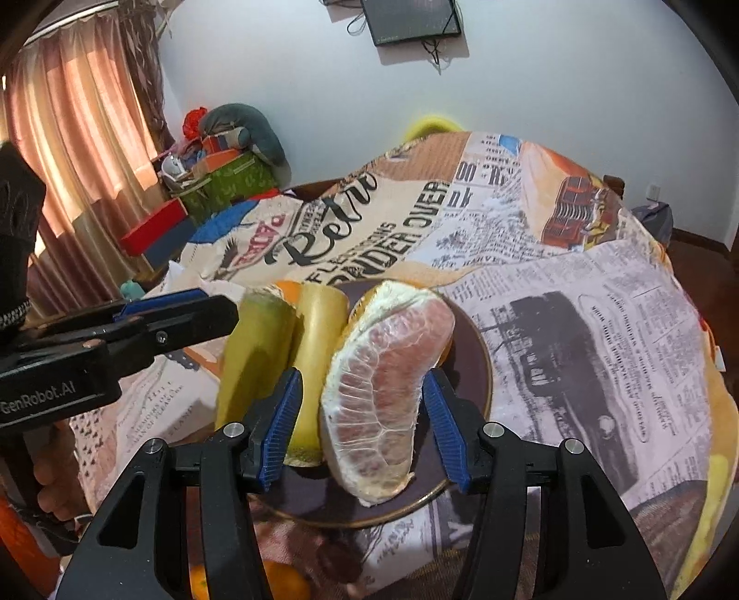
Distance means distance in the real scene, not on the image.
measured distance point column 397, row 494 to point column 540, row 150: 24.1 in
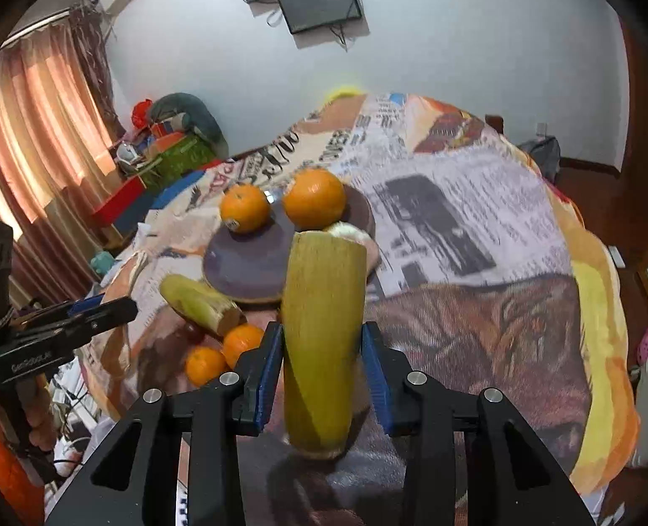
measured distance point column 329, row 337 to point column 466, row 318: 4.6 in
